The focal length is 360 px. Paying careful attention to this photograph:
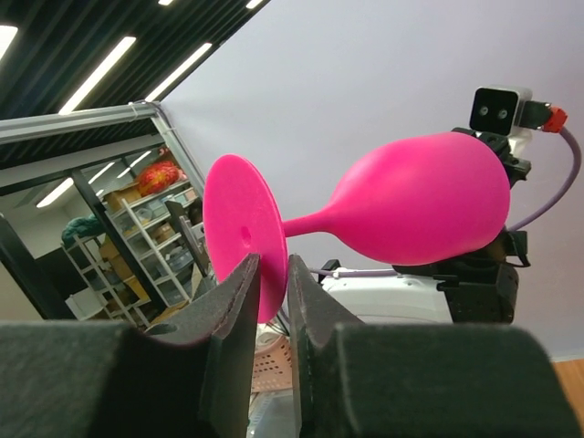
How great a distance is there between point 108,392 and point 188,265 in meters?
4.578

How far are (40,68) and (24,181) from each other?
1.853m

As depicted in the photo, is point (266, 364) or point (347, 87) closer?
point (347, 87)

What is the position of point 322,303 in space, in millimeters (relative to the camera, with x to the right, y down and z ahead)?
(9, 22, 91)

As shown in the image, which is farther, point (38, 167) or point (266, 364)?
point (38, 167)

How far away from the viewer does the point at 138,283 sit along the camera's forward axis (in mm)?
4381

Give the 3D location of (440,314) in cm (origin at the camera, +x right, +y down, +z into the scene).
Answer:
(17.4, 11.3, 40.8)

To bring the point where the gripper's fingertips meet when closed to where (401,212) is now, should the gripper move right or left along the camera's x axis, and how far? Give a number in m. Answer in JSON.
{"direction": "right", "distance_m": 0.063}

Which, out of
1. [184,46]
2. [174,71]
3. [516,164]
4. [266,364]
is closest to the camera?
[516,164]

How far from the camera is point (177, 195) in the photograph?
14.532 ft

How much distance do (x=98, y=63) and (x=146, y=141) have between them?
5.999 feet

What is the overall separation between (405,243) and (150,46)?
342.9cm

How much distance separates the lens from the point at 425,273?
41.6cm

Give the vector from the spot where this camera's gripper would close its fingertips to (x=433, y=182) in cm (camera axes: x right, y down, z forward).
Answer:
(8.2, -3.8, 3.6)

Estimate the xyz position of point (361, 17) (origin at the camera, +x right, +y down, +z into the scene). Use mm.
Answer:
(140, -385, 681)

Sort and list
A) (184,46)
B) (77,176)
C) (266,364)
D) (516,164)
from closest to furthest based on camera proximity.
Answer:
(516,164)
(266,364)
(184,46)
(77,176)

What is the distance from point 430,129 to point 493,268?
418 mm

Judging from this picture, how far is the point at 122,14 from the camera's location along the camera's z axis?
244.2cm

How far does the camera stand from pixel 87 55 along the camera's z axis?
8.641ft

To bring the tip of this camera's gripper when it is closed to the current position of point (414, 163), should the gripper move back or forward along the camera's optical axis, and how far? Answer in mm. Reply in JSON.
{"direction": "forward", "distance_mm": 40}

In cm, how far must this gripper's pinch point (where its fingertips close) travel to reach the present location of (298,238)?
78.5

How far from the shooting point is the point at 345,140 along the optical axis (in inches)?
30.99

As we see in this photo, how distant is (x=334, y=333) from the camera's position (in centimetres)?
3.4

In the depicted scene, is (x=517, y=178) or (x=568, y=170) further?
(x=568, y=170)

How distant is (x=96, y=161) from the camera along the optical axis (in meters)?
4.262

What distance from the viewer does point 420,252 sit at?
19.2cm

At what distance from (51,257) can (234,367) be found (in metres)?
5.015
